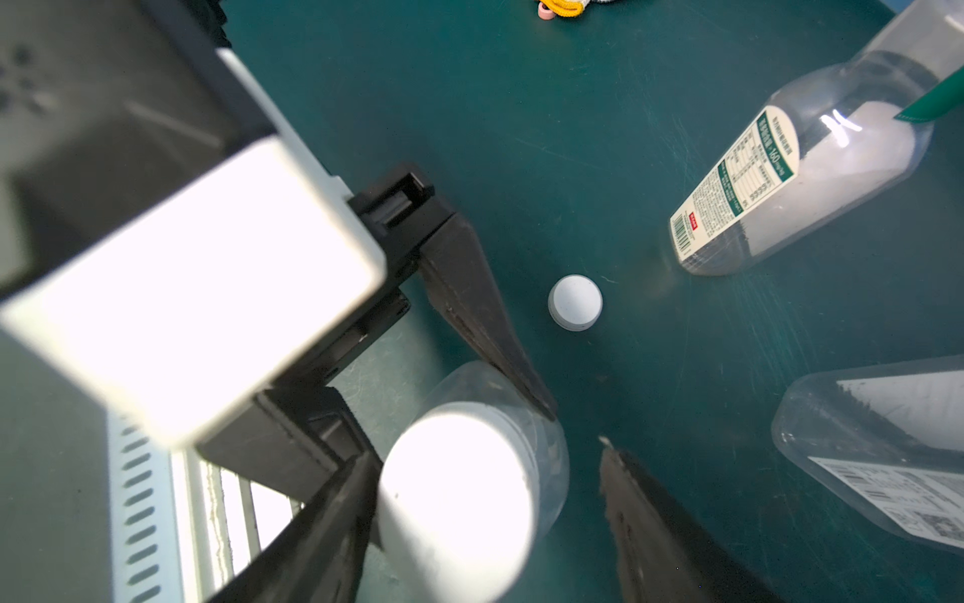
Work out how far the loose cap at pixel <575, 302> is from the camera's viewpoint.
Depth: 0.266 m.
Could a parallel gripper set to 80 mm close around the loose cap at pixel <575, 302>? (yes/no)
yes
